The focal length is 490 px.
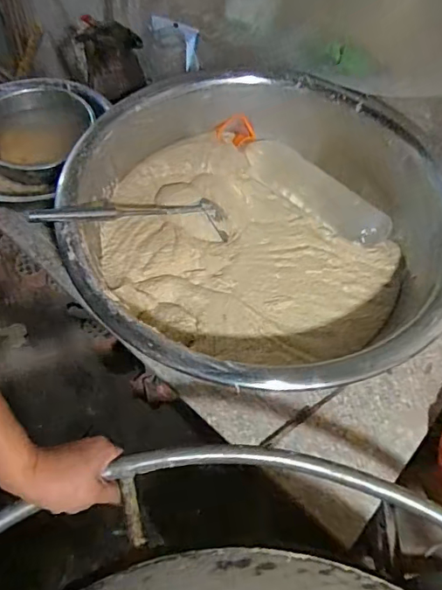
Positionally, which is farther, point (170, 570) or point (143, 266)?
point (143, 266)

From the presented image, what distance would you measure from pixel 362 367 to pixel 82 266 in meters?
0.377

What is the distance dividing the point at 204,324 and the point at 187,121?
410 mm

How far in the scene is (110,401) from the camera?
1.412 metres

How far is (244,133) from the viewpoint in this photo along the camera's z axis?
0.937m

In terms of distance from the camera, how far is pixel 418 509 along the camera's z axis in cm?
52.7

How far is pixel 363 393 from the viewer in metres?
0.772

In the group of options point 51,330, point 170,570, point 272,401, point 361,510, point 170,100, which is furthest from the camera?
point 51,330

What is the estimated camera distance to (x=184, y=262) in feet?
2.625

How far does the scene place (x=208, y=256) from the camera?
0.811m

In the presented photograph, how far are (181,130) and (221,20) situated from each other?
260 mm

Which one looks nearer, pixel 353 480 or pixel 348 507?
pixel 353 480

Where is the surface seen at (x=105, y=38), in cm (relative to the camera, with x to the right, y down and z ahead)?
(-22.2, -49.1, 90.4)

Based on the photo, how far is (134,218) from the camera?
809 mm

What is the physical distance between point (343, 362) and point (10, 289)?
1.163 meters

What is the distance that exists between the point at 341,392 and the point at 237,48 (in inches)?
27.66

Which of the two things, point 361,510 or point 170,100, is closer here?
point 361,510

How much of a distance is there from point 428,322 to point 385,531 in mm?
550

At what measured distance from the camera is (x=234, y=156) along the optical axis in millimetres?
926

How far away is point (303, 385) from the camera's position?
0.592m

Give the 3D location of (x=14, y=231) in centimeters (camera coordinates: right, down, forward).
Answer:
(-37.8, -11.7, 86.5)

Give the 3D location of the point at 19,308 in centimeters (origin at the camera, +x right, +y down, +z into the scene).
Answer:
(-61.4, 3.9, 145.4)

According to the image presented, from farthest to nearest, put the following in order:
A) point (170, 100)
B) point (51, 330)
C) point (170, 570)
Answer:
point (51, 330), point (170, 100), point (170, 570)
